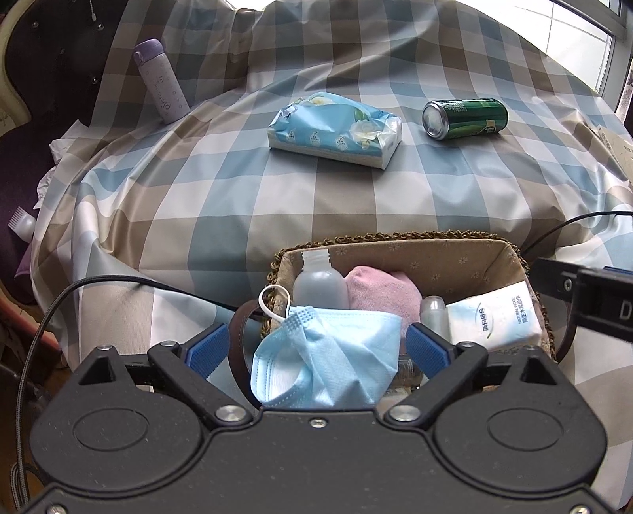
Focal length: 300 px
closest between the spot at (x=193, y=275) and the spot at (x=129, y=289) = the spot at (x=129, y=289)
the spot at (x=338, y=265) farther than the spot at (x=143, y=373) by = 0.174 meters
the spot at (x=218, y=246) distance from lens = 0.279 meters
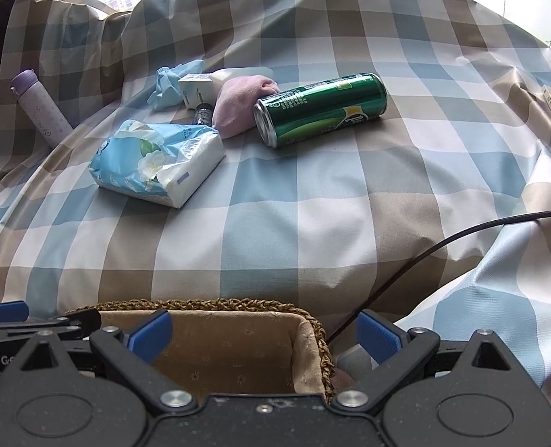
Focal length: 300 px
closest between the spot at (x=456, y=46) and the spot at (x=392, y=138) = the spot at (x=392, y=138)
the spot at (x=444, y=88) farther than the spot at (x=106, y=353) by = 0.282 meters
the spot at (x=419, y=169) distance from lens = 0.260 meters
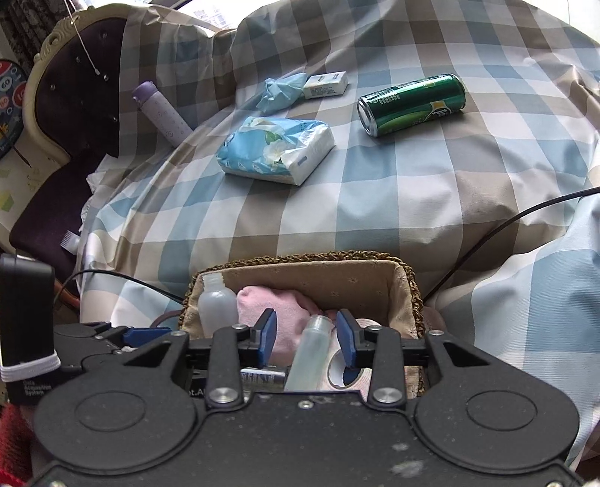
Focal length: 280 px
the spot at (x=423, y=26) farther than the spot at (x=492, y=302) by = 0.225 meters
the spot at (x=187, y=320) distance from lens = 0.272 meters
